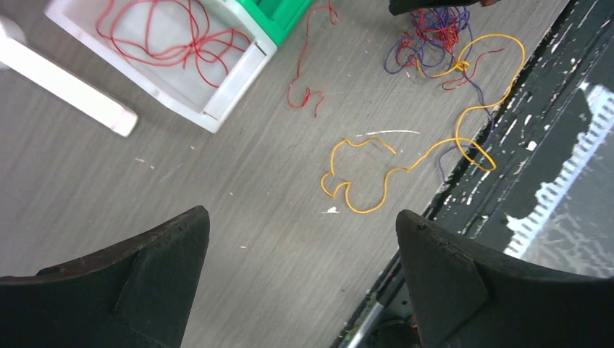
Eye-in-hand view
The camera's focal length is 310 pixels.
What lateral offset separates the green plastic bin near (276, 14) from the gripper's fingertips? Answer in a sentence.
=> Centering the tool tip on the green plastic bin near (276, 14) calls for a sideways translation of 2.9 centimetres left.
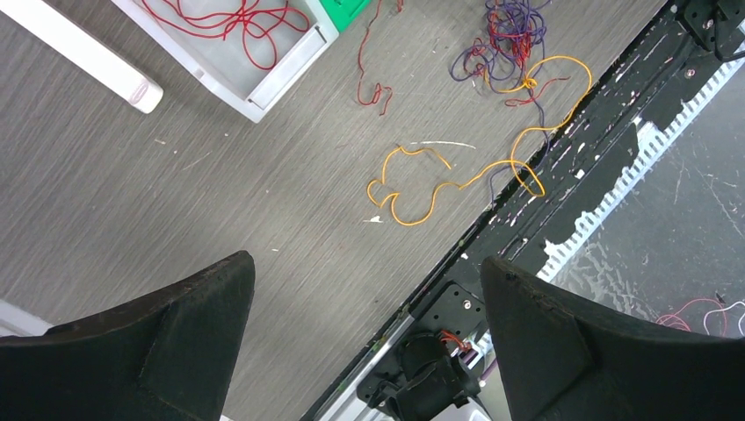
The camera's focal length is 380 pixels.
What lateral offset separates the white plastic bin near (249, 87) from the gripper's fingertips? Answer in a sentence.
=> Centering the tool tip on the white plastic bin near (249, 87) calls for a sideways translation of 12.4 centimetres left.
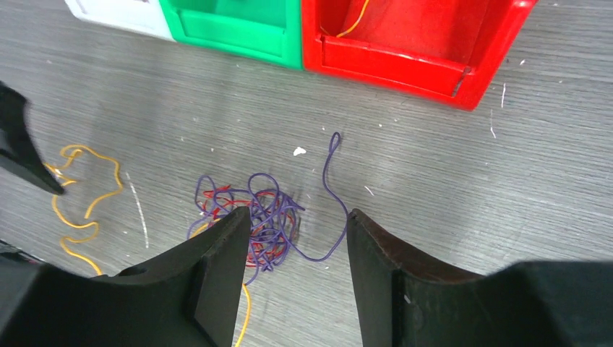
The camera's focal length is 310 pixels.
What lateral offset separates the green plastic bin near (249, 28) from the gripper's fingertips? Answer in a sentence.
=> Centering the tool tip on the green plastic bin near (249, 28) calls for a sideways translation of 3.5 centimetres left.
